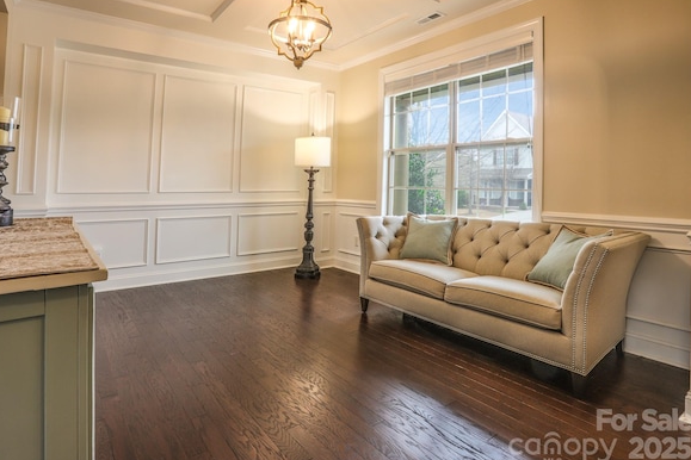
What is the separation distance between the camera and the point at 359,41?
4.19 meters

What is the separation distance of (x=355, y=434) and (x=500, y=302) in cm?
115

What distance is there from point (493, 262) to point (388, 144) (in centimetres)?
208

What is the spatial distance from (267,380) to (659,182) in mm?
2649

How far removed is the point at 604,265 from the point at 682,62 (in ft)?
4.72

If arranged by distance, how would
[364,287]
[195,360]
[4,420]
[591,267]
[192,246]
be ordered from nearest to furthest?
[4,420] → [591,267] → [195,360] → [364,287] → [192,246]

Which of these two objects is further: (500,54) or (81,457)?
(500,54)

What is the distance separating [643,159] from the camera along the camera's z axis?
2566 millimetres

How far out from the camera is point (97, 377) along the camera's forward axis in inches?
83.4

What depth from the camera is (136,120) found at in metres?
3.95

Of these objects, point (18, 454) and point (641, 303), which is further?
point (641, 303)

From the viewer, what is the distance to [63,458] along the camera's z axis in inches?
35.1

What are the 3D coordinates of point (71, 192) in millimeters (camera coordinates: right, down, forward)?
(-2579, -354, 3655)

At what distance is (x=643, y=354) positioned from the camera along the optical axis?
2.58m

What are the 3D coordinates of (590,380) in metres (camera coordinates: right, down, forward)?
(1.36, 0.84, 2.25)

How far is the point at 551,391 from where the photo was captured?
2.11m

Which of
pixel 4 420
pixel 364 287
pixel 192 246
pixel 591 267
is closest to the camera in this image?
pixel 4 420

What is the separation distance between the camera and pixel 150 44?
3.81 meters

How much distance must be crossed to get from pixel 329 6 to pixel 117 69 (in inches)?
85.6

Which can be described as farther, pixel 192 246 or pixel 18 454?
pixel 192 246

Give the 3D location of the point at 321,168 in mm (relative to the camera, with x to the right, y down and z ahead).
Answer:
(-315, -805, 5148)

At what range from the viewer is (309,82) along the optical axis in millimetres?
4939

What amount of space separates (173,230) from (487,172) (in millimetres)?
3220
